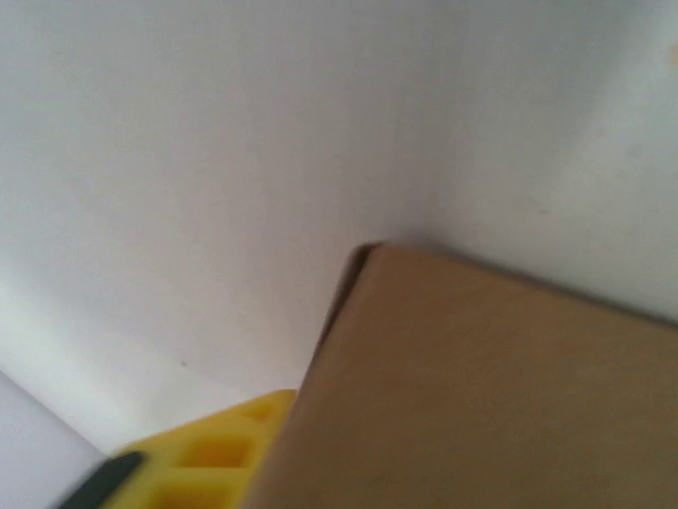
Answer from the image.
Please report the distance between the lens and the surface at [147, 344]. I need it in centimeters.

About 16.1 cm.

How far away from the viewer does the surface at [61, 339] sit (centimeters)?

The surface at [61, 339] sits about 21.1 cm away.

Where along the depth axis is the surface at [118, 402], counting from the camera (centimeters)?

It's roughly 26.2 cm from the lens.

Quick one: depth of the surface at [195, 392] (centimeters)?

It's about 17.9 cm away.

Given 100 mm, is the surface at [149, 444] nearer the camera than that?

Yes

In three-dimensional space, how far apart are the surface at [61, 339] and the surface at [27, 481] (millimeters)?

About 428 mm, straight-line.

